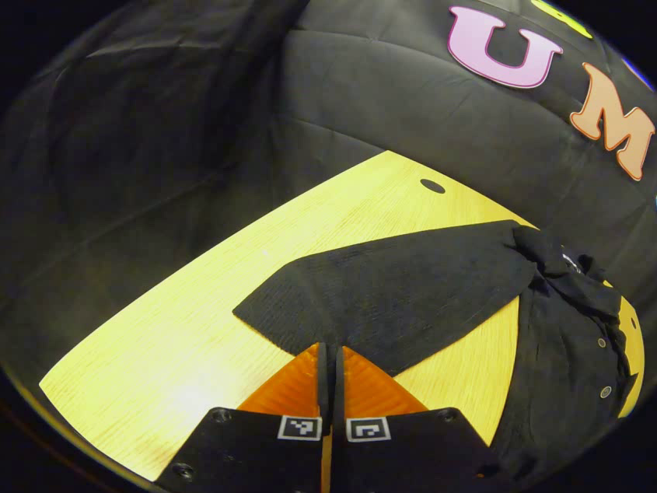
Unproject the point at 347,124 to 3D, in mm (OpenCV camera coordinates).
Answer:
(50, -375, 588)

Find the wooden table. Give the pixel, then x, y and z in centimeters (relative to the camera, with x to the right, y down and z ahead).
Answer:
(188, 367), at (-8.1, 7.8, 10.8)

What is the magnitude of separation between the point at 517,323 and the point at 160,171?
615mm

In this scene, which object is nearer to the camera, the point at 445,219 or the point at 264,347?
the point at 264,347

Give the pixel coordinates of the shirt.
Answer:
(569, 351)

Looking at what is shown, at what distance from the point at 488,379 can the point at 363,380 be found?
5.00 inches

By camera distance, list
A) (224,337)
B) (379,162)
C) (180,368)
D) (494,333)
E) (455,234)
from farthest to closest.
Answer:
(379,162) → (455,234) → (494,333) → (224,337) → (180,368)

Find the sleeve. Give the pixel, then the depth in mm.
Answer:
(382, 297), 183 mm

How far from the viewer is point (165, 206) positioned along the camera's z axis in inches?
17.14

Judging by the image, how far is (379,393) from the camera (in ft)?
0.28

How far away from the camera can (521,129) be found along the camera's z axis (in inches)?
15.50

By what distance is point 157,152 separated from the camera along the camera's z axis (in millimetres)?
351

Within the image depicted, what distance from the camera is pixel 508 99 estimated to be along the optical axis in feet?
1.20

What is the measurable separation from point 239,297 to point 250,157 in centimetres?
61.3

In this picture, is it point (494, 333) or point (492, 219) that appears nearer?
point (494, 333)

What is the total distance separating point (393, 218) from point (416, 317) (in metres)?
0.15

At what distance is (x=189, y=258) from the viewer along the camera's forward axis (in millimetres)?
564

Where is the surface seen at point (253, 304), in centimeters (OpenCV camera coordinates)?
(-5.0, 4.4, 15.5)

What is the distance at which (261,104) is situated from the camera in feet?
1.89

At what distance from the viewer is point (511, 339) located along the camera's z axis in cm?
17.0
